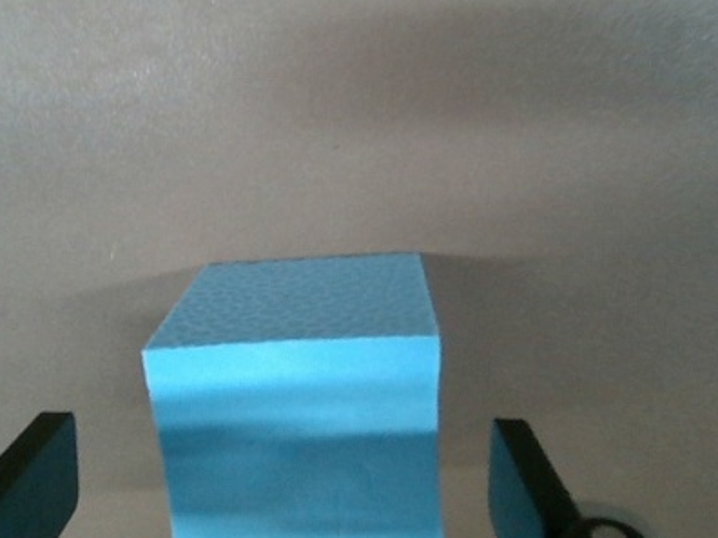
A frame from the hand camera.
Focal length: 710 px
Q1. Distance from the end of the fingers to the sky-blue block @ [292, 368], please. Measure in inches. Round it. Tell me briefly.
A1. The Euclidean distance from the gripper fingertips to the sky-blue block @ [292, 368] is 2 inches.

